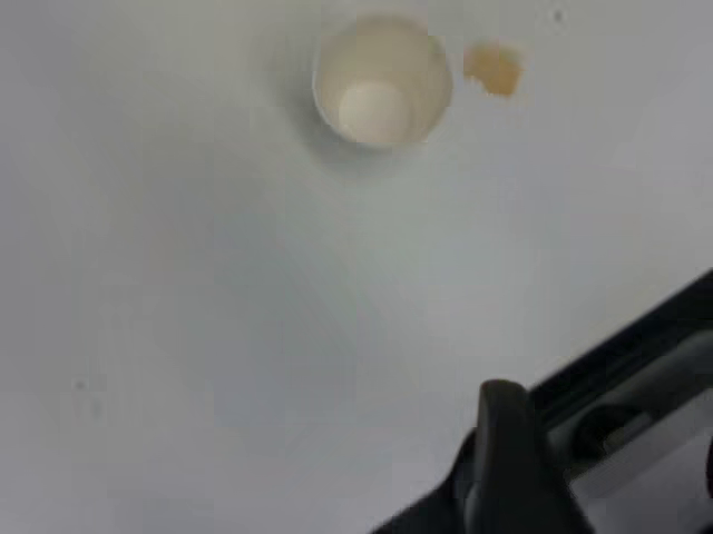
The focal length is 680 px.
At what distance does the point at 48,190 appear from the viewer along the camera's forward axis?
1.807 ft

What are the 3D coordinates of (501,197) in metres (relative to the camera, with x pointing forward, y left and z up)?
(0.563, -0.114, 0.064)

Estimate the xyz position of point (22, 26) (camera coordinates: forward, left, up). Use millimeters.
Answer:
(553, 274, 201)

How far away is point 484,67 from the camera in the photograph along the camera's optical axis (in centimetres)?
56.5

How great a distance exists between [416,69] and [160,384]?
0.33 metres

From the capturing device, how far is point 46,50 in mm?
553

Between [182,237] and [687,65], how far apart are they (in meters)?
0.44

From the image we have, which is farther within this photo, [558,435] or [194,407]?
[558,435]

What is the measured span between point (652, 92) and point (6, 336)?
1.835 feet

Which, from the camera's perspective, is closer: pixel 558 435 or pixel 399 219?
pixel 399 219

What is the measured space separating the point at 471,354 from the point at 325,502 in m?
0.17

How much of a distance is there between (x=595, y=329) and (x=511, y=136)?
6.85 inches

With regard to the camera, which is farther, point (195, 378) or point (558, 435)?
point (558, 435)

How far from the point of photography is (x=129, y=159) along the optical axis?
0.55 metres

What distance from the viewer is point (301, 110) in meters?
0.56

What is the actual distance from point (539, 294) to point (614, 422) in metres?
0.59

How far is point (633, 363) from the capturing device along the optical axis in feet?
3.79

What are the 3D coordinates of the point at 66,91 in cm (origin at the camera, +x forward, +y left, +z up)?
(55.3, 23.9, 14.8)

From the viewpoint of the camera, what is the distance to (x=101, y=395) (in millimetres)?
549

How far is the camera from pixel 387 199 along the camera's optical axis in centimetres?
56.0

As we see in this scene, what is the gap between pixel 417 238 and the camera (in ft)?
1.84
